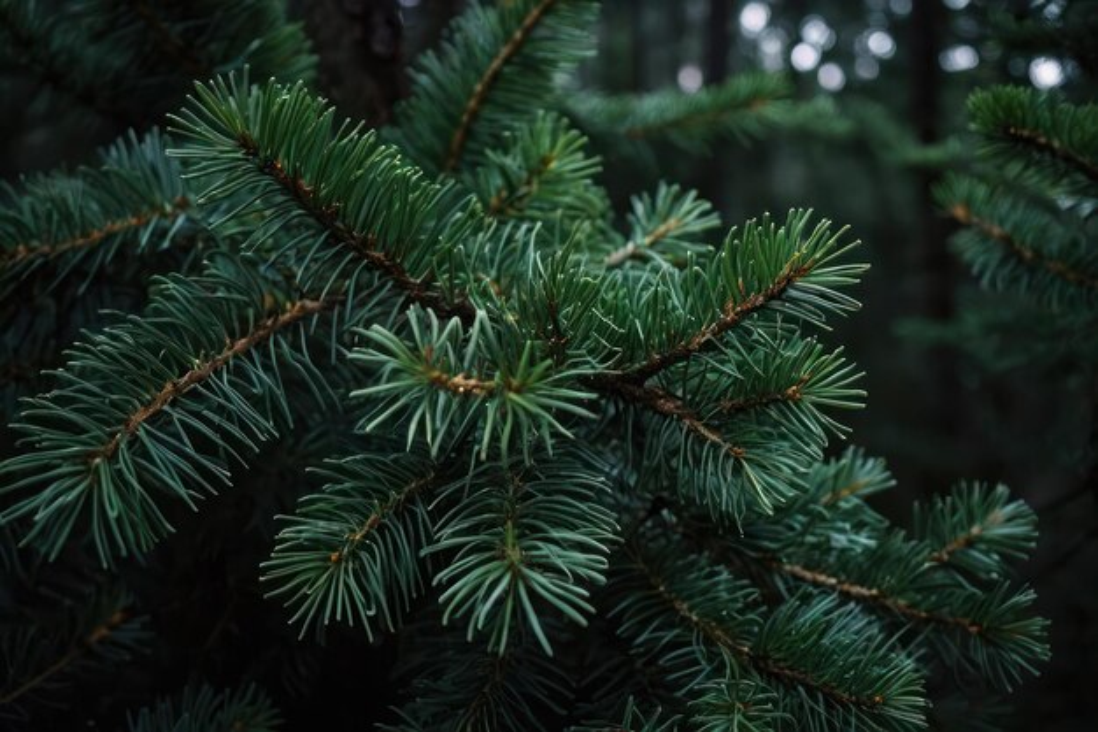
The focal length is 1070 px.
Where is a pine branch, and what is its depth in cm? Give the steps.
Pixel: (323, 188)
Edges: (197, 100), (474, 308)
Span in the image = √((474 − 197)² + (308 − 100)²) = 346 px
Actual span ≈ 12.4 cm
Distance = focal length × actual span ÷ span in the image = 1070 × 12.4 ÷ 346 = 38.3 cm
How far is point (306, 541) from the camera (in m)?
0.371
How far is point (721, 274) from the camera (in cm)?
38.5
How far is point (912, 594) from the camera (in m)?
0.480
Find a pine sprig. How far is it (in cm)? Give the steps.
Pixel: (739, 290)
Edges: (623, 343), (856, 243)
Span in the image = √((856 − 623)² + (343 − 243)²) = 254 px
Actual span ≈ 9.1 cm
Distance = focal length × actual span ÷ span in the image = 1070 × 9.1 ÷ 254 = 38.3 cm
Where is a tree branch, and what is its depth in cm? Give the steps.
Pixel: (207, 371)
Edges: (88, 455), (332, 301)
Span in the image = √((332 − 88)² + (455 − 301)²) = 289 px
Actual span ≈ 10.9 cm
Distance = focal length × actual span ÷ span in the image = 1070 × 10.9 ÷ 289 = 40.4 cm
